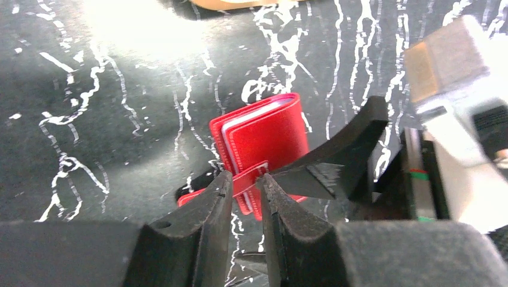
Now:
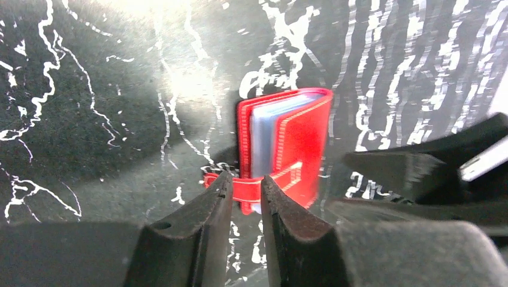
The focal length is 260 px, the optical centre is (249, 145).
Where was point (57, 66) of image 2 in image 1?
[102, 70]
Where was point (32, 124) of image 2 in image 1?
[80, 113]
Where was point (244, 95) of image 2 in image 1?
[245, 100]
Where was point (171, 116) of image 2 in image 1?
[183, 113]
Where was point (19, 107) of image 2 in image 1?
[72, 99]
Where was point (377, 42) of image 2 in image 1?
[365, 59]
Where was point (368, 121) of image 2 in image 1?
hidden
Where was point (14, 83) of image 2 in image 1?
[71, 81]
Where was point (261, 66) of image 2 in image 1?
[260, 75]
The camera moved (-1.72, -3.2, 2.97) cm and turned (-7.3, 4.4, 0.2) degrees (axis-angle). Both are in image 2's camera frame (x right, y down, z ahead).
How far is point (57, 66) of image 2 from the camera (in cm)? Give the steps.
In image 1: (102, 70)
Lens distortion: small
With the camera's turn undone = (102, 70) rotated by (7.3, -4.4, -0.2) degrees = (66, 28)
Shift in y = 28 - 66 = -38 px
Pixels from centre = 28 - 145 = -117 px
Depth = (focal length * move down - pixels from centre * move ahead) / shift = (260 * (-3.2) - (-117) * 2.97) / (-38) = (-832 - (-347.49)) / (-38) = -484.51 / (-38) = 12.8 cm
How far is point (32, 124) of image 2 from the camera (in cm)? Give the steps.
In image 1: (80, 113)
Lens distortion: small
With the camera's turn undone = (80, 113) rotated by (7.3, -4.4, -0.2) degrees = (45, 76)
Shift in y = 76 - 124 = -48 px
Pixels from centre = 76 - 145 = -69 px
Depth = (focal length * move down - pixels from centre * move ahead) / shift = (260 * (-3.2) - (-69) * 2.97) / (-48) = (-832 - (-204.93)) / (-48) = -627.07 / (-48) = 13.1 cm
